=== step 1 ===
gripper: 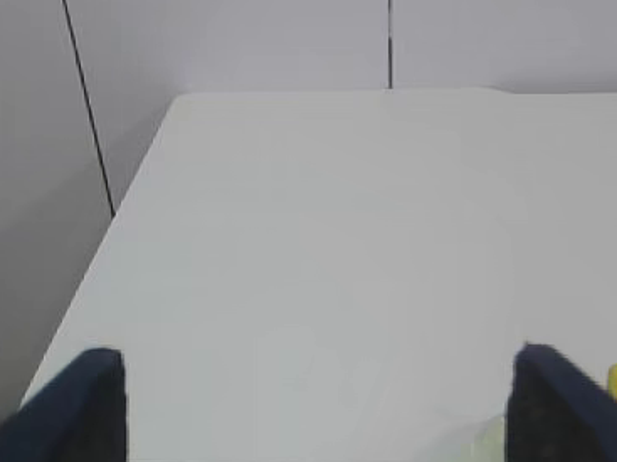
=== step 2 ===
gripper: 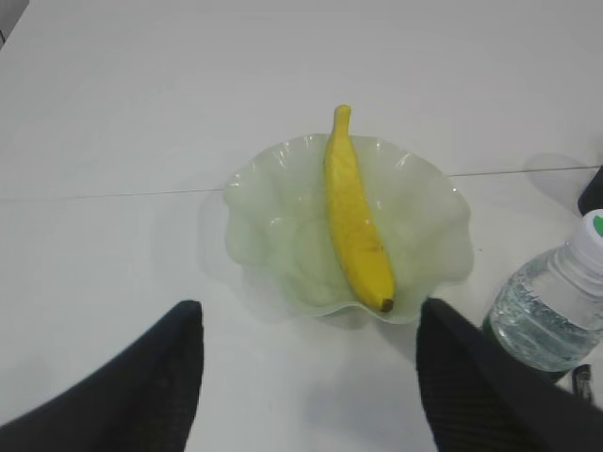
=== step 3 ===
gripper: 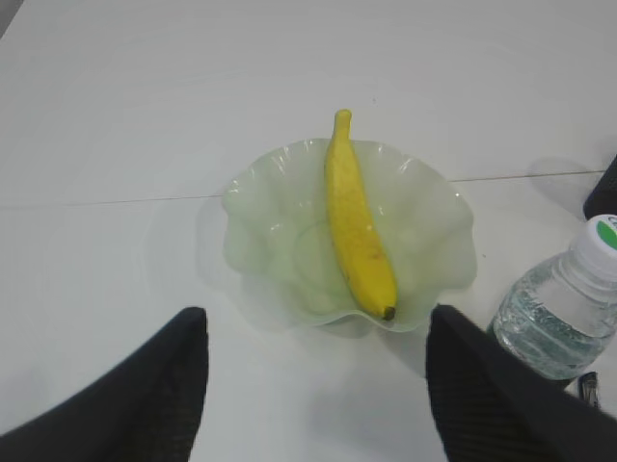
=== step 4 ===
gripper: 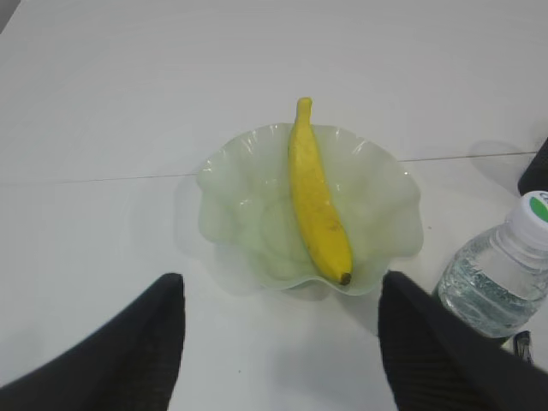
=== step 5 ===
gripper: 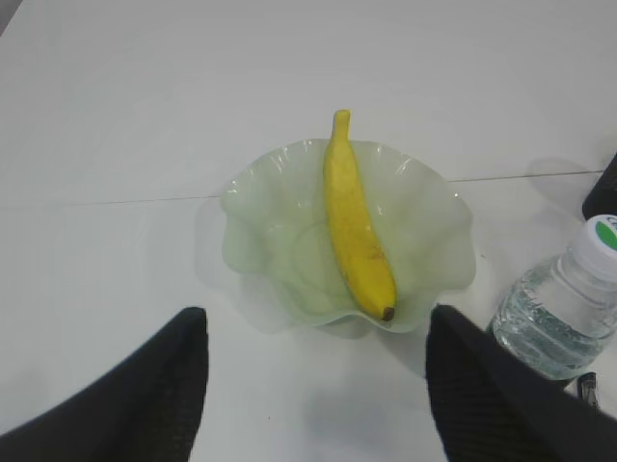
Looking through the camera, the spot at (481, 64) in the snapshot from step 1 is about 1027 mm away.
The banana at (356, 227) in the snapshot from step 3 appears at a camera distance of 423 mm.
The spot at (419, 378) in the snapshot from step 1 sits 634 mm from the camera.
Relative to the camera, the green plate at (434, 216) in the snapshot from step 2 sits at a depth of 431 mm.
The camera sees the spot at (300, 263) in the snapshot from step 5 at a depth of 434 mm.
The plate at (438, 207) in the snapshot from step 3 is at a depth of 435 mm.
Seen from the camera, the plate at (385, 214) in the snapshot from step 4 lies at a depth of 427 mm.
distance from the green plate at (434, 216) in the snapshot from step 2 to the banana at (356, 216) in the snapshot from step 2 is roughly 73 mm
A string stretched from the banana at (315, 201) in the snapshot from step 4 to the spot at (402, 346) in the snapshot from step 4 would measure 324 mm.
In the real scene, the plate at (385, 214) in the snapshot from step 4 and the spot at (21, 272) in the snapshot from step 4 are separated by 349 mm, point to point.
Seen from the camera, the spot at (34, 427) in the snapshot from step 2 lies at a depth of 67 mm.
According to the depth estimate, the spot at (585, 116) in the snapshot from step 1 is 964 mm from the camera.
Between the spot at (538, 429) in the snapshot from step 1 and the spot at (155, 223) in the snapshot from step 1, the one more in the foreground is the spot at (538, 429) in the snapshot from step 1.
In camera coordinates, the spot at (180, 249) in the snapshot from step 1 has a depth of 787 mm.
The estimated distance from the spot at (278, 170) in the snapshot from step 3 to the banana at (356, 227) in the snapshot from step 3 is 96 mm.
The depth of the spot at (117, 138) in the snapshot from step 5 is 544 mm.
